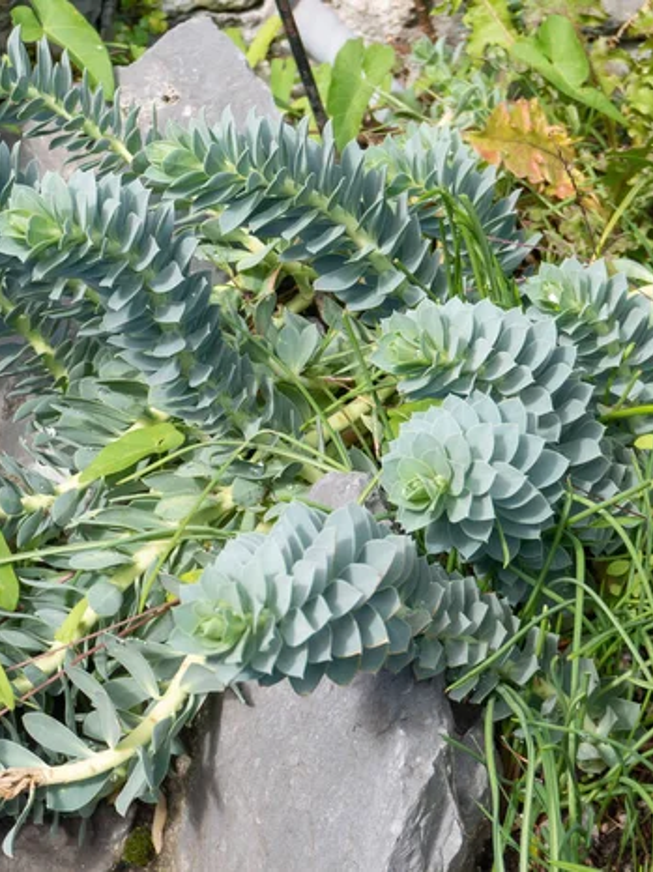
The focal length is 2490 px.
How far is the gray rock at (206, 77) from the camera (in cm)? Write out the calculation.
Endpoints: (118, 92), (271, 92)
Physical span ≈ 6.3 cm
Apparent span = 271 - 118 = 153 px
Depth = focal length × physical span / apparent span = 2490 × 6.3 / 153 = 102.5 cm
